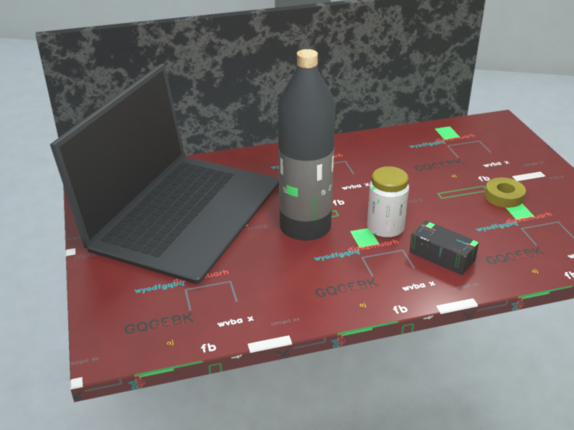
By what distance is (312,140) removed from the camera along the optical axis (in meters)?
1.081

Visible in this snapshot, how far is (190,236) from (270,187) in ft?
0.634

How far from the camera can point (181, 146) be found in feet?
4.514

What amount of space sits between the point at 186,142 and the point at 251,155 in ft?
0.839

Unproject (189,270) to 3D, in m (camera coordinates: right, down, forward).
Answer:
(-0.152, 0.086, 1.114)

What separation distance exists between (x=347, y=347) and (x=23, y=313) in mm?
967

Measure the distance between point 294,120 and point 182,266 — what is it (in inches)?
11.30

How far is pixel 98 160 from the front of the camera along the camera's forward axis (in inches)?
45.57

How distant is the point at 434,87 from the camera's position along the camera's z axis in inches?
66.97

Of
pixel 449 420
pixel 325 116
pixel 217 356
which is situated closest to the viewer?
pixel 217 356

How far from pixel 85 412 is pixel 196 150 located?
0.756 metres

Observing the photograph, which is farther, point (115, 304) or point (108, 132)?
point (108, 132)

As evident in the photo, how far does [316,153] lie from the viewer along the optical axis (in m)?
1.097

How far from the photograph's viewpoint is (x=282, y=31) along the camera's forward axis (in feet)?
4.986

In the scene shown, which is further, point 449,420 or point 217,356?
point 449,420

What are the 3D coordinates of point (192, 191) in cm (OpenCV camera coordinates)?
(-16.9, -4.2, 128.9)

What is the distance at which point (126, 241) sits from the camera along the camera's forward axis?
3.845 ft

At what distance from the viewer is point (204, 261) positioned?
113.1 centimetres

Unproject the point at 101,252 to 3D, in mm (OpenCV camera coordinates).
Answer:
(-298, 60, 1155)

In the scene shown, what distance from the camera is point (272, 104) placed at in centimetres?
161.2

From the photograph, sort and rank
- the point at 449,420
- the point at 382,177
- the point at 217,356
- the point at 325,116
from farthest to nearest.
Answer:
the point at 449,420, the point at 382,177, the point at 325,116, the point at 217,356

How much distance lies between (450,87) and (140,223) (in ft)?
2.853
